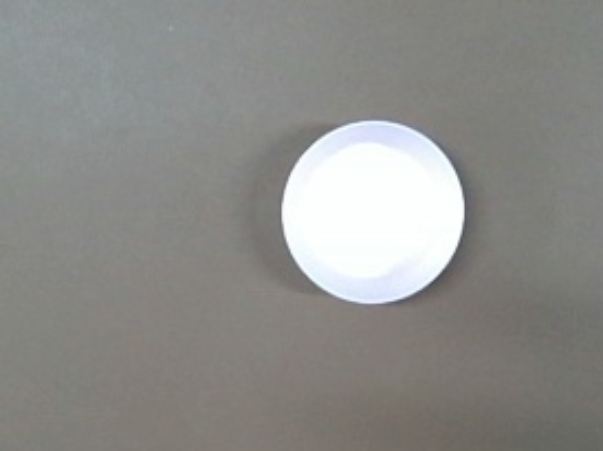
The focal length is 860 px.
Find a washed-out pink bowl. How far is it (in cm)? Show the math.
Position in the image: (377, 214)
Opposite edges: (282, 213), (465, 213)
Span in pixels = 465 - 282 = 183 px
Real span ≈ 12.4 cm
Depth = focal length * real span / span in pixels = 860 * 12.4 / 183 = 58.3 cm
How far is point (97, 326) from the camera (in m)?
0.627
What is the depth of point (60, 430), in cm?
64.3
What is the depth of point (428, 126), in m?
0.593
